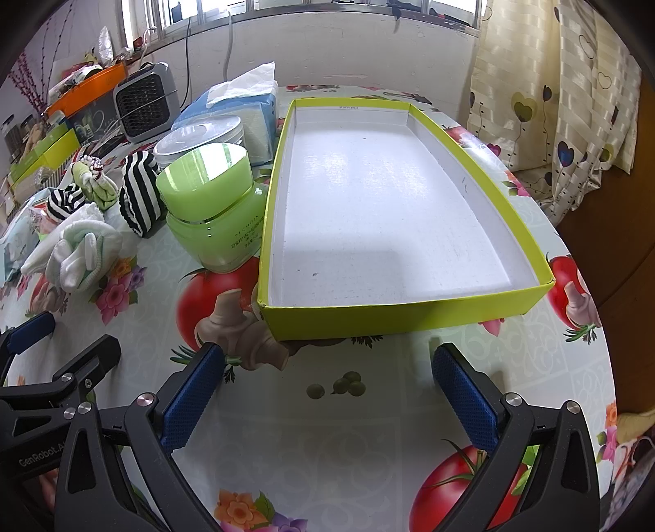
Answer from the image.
measured depth of the point at (297, 192) (inches): 7
the point at (466, 113) distance to camera (inches): 18
d(the point at (396, 136), the point at (317, 183)) (inches): 5
the point at (396, 136) range from camera (inches): 10
the point at (338, 64) depth (from camera) (inches): 18
the point at (317, 183) vs the point at (447, 340) farther: point at (317, 183)
